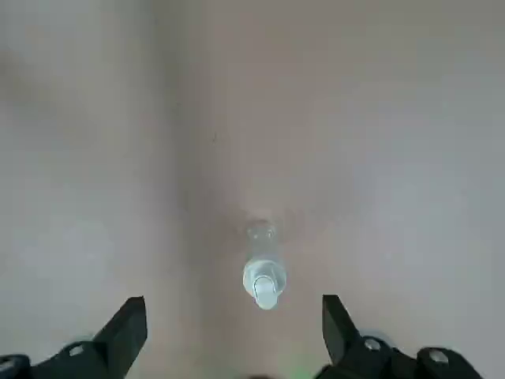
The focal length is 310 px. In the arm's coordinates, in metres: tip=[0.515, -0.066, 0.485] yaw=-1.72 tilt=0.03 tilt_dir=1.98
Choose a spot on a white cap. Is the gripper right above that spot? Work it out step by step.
White cap: pixel (265, 294)
Where the gripper would land: (255, 187)
Error right in the picture ≈ 0.018 m
Error up in the picture ≈ -0.111 m
Picture right, in the arm's axes = (cos(yaw), sin(yaw)) = (cos(-1.72), sin(-1.72)) = (-0.149, -0.989)
Picture up, in the arm's axes = (-sin(yaw), cos(yaw)) = (0.989, -0.149)
Move = error right × picture right + error up × picture up = 0.018 × (-0.149, -0.989) + (-0.111) × (0.989, -0.149) = (-0.112, -0.001) m
Goal = tip + move = (0.515, -0.066) + (-0.112, -0.001) = (0.403, -0.067) m
Distance to move = √((-0.112)² + (-0.001)²) = 0.112 m
Lined up (within 0.02 m)? 0.112 ≥ 0.02, so no
